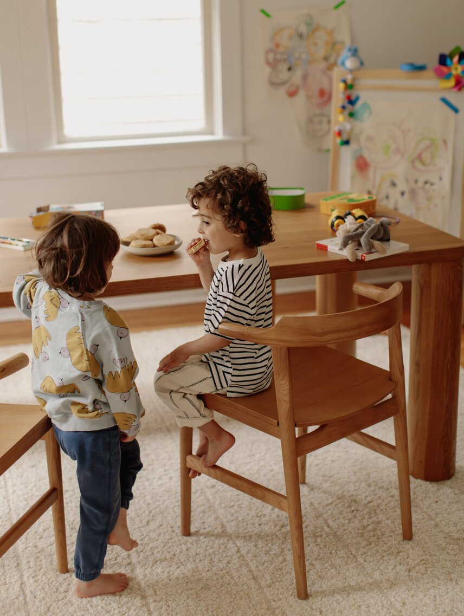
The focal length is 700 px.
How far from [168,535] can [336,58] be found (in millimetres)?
2781

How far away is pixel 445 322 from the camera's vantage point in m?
2.03

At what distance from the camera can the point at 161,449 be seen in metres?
2.43

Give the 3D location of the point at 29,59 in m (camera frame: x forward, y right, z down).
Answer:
(3.36, -0.98, -1.20)

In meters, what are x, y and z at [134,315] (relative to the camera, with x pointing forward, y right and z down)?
(3.74, -0.53, 0.04)

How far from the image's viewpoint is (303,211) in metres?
2.40

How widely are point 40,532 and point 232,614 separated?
25.2 inches

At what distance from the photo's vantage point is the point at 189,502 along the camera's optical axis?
1934 mm

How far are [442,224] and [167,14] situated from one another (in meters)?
1.75

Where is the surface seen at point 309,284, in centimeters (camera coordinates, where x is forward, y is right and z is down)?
(411, 46, -14)

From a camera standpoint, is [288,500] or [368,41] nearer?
[288,500]

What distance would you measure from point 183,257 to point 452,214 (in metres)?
1.86

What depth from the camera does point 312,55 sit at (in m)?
3.73

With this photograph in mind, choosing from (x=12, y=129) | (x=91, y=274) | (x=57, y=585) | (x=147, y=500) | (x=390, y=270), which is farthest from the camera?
(x=390, y=270)

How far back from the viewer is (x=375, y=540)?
1919mm

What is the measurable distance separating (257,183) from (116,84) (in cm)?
218

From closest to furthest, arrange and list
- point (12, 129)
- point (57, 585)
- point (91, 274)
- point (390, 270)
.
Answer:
1. point (91, 274)
2. point (57, 585)
3. point (12, 129)
4. point (390, 270)

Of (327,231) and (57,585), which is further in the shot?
(327,231)

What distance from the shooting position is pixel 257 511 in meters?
2.06

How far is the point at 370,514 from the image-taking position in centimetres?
204

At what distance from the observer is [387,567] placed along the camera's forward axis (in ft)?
5.93

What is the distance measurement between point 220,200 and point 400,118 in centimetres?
214
